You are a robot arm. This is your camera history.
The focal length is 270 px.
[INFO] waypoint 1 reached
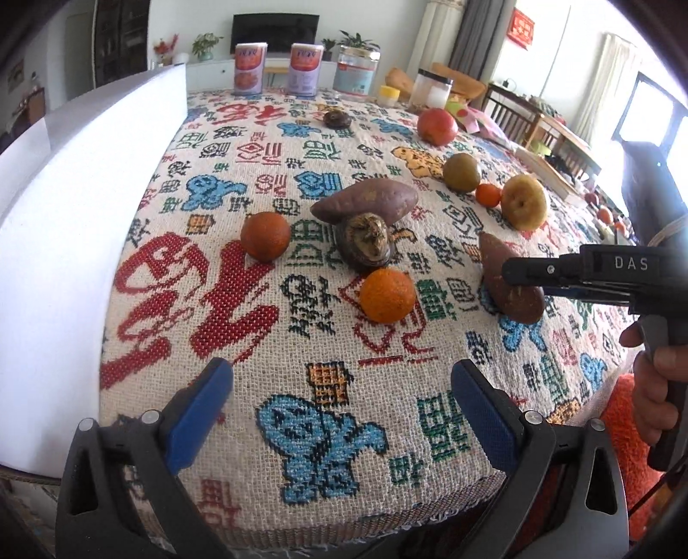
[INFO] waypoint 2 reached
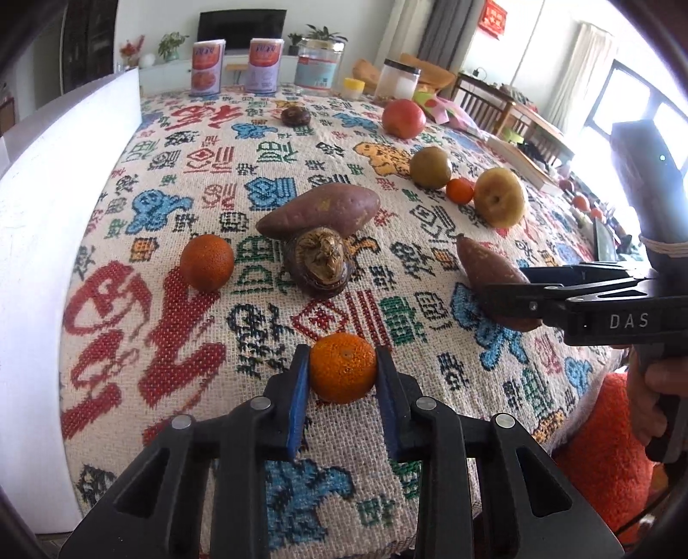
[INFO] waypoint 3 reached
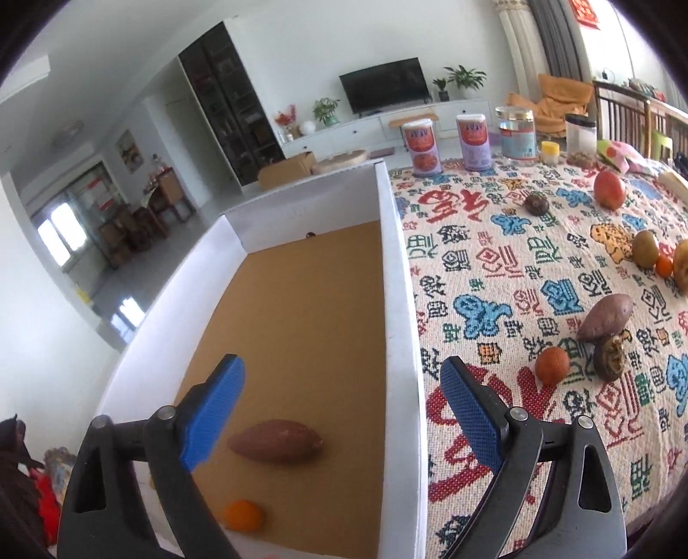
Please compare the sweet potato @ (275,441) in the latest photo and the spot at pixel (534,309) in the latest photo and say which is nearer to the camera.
sweet potato @ (275,441) in the latest photo
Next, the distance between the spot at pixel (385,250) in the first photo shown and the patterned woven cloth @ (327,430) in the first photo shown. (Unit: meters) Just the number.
0.111
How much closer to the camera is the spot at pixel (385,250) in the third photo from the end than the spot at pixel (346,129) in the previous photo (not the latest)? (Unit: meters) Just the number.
0.169
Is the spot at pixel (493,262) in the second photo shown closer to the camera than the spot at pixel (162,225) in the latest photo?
Yes.
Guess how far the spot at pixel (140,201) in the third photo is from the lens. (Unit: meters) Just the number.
3.124
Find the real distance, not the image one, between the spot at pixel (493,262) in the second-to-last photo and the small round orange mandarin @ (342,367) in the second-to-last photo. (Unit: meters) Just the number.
0.132
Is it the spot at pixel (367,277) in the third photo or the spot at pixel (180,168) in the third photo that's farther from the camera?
spot at pixel (180,168) in the third photo
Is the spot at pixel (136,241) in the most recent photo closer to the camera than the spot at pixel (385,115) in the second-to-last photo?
No.
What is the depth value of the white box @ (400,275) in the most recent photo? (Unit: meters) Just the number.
0.174
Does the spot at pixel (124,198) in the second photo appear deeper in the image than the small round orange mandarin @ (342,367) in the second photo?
Yes.
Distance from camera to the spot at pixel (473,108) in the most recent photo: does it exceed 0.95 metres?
Yes.
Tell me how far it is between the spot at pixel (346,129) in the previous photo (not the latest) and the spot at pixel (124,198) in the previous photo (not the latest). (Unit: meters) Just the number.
0.298
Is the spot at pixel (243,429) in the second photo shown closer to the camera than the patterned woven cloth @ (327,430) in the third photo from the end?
Yes.
